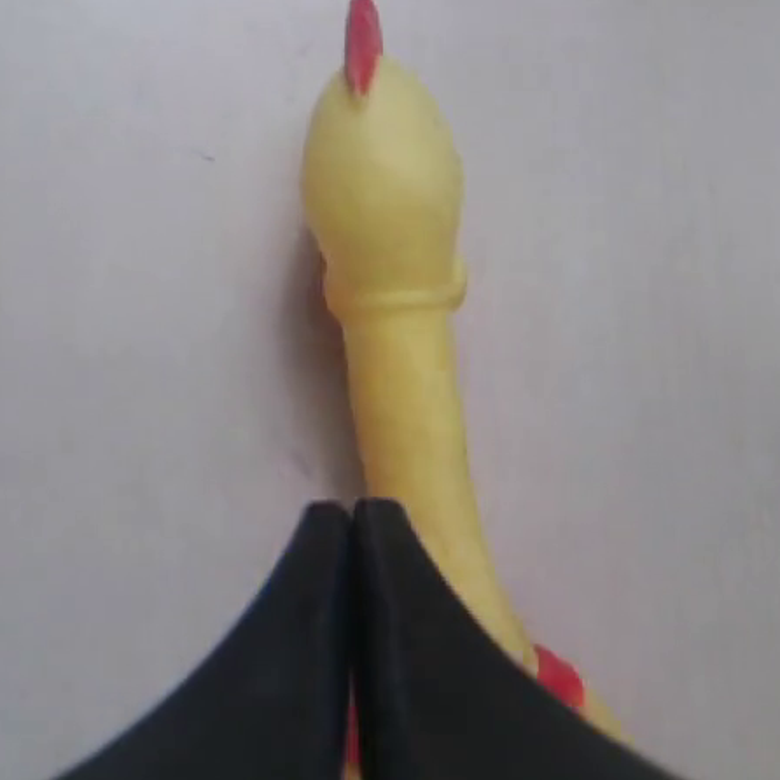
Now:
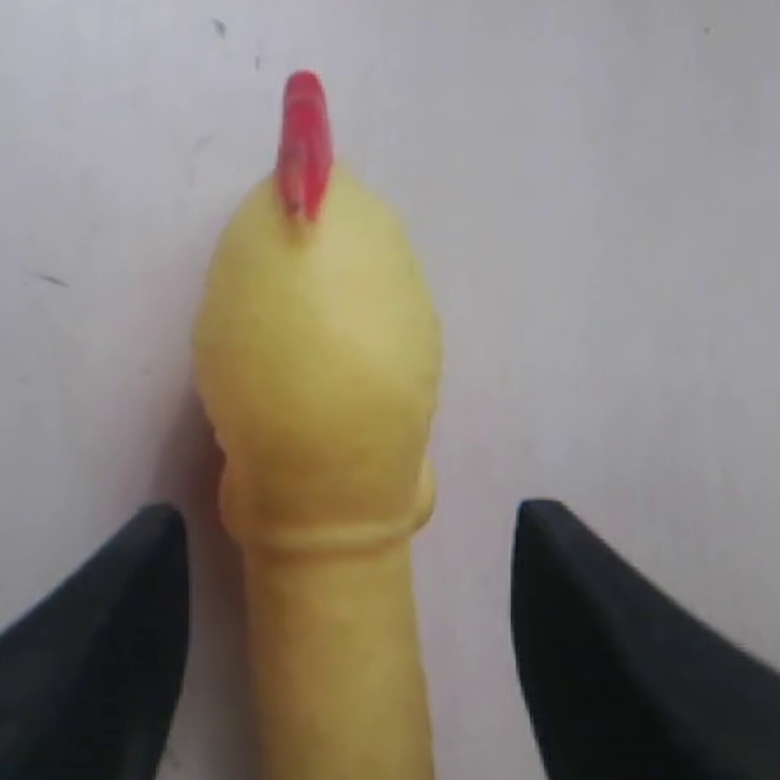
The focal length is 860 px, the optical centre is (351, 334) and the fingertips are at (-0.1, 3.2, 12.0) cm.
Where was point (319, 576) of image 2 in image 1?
[387, 323]
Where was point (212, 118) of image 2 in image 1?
[305, 34]
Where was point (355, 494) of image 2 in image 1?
[405, 271]
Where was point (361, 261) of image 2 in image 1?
[398, 118]
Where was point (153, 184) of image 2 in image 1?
[264, 85]
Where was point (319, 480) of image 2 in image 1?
[381, 261]
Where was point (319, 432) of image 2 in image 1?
[378, 229]
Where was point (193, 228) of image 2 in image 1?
[294, 115]
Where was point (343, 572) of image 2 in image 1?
[401, 321]
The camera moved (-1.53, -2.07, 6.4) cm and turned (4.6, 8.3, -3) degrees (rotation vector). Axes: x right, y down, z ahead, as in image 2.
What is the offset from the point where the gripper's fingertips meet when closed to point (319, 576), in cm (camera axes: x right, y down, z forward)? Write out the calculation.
In image 1: (387, 323)
Lens distortion: small
With the camera's turn undone = (387, 323) rotated by (-4.6, -8.3, 3) degrees = (261, 391)
Disparity in y = 391 - 576 = -185 px
Pixels from centre = 391 - 334 = 57 px
Depth = (focal length * move down - pixels from centre * move ahead) / disparity = (860 * (-2.07) - 57 * 6.4) / (-185) = (-1780.2 - 364.8) / (-185) = -2145 / (-185) = 11.6 cm
Right of the camera = (x - centre x) * depth / focal length = (319 - 351) * 11.6 / 860 = -0.4 cm
Down from the camera = (y - centre y) * depth / focal length = (576 - 334) * 11.6 / 860 = 3.3 cm
Offset = (right, down, depth) - fingertips = (-0.4, 3.3, 11.6) - (-0.1, 3.2, 12.0) = (-0.3, 0.1, -0.4) cm
Would closing now pinch that exact spot? yes
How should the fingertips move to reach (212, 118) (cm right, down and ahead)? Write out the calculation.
In image 1: (305, 34)
Lens distortion: small, but the point shifts too little to triangulate reliably
Depth by eye ~ 17.4 cm
Right of the camera = (x - centre x) * depth / focal length = (212 - 351) * 17.4 / 860 = -2.8 cm
Down from the camera = (y - centre y) * depth / focal length = (118 - 334) * 17.4 / 860 = -4.4 cm
Offset = (right, down, depth) - fingertips = (-2.8, -4.4, 17.4) - (-0.1, 3.2, 12.0) = (-2.7, -7.6, 5.4) cm
Would closing now pinch that exact spot? no
